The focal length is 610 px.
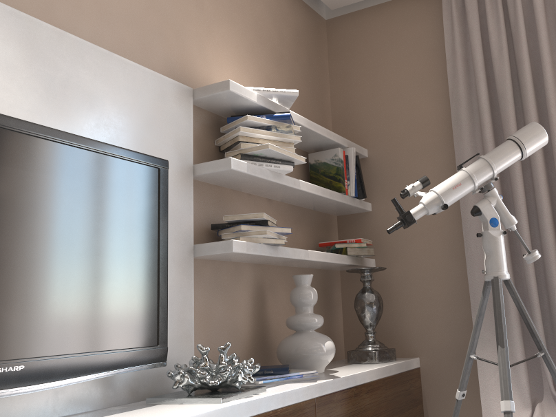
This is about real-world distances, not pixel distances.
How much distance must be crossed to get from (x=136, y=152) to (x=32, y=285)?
558 millimetres

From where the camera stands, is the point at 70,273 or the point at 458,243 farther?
the point at 458,243

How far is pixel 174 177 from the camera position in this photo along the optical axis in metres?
2.40

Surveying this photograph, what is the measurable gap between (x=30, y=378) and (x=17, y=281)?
25 centimetres

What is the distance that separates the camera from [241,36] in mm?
3002

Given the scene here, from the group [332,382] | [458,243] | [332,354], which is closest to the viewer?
[332,382]

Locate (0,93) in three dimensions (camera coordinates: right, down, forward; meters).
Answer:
(-0.79, -0.33, 1.83)

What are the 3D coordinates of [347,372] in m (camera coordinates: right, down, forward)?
(0.31, 0.71, 2.65)

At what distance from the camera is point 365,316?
3105 mm

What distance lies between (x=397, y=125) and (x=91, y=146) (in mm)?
2048

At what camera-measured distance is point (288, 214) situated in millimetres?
3161

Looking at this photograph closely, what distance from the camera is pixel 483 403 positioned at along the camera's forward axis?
2825 millimetres

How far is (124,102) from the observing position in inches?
87.8

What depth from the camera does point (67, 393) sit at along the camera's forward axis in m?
1.90

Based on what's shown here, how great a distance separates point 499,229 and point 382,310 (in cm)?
94

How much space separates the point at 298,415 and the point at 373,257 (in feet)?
4.74

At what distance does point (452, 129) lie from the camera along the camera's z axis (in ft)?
10.8

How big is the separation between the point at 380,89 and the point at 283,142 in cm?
115

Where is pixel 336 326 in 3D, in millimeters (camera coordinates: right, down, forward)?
(331, 667, 3438)

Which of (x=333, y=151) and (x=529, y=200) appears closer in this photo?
(x=529, y=200)

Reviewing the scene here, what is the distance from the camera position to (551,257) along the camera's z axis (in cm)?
274

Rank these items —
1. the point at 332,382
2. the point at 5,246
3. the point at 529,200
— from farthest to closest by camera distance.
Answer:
the point at 529,200 → the point at 332,382 → the point at 5,246
